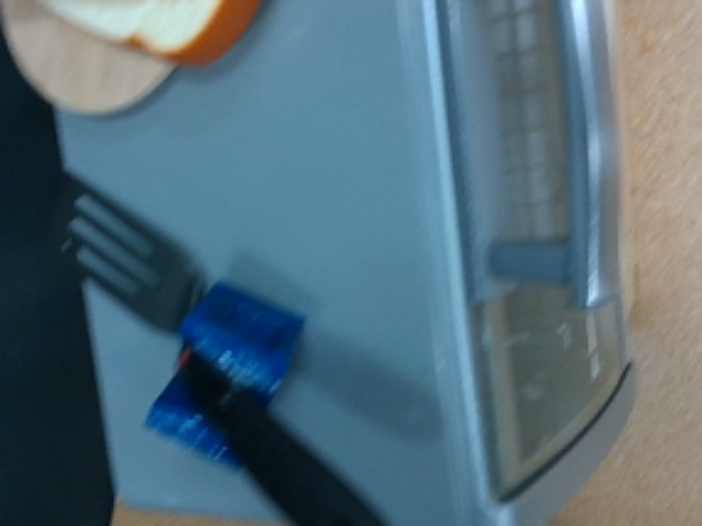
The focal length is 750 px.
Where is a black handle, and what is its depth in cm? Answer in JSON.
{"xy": [307, 490], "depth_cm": 24.1}
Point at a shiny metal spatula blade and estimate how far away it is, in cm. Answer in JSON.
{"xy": [114, 248], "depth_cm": 34.5}
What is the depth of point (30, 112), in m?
0.505
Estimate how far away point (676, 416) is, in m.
0.484
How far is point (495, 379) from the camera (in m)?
0.288
